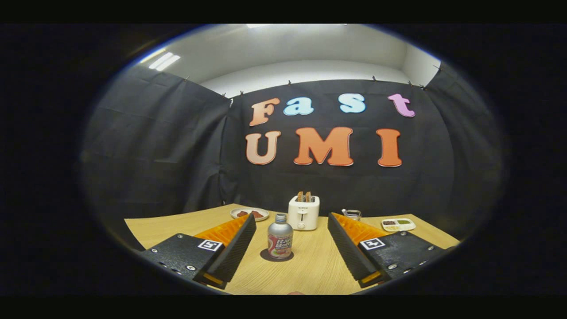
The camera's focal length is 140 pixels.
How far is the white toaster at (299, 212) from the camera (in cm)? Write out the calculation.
True size ≈ 12.9 cm
Endpoints: (287, 211), (318, 214)
Size in the image = sqrt((318 - 287)^2 + (214 - 211)^2) = 31 px
Distance from the camera = focal length * true size / size in the image = 140 * 12.9 / 31 = 58.3 cm
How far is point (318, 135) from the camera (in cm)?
89.8
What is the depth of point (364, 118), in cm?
79.0
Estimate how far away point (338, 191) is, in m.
0.832
